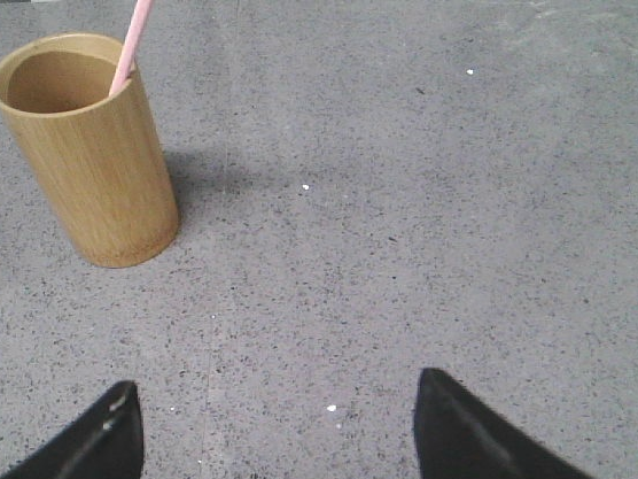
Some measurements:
find the forward offset of the cup from the fingertips along the approach axis
[A] 34 centimetres
[B] 21 centimetres
=> B
In the gripper's frame, what is the left/right and up/down move toward the cup?
[A] left 10 centimetres / down 2 centimetres
[B] right 10 centimetres / down 2 centimetres
[C] right 10 centimetres / up 2 centimetres
[D] left 10 centimetres / up 2 centimetres
=> D
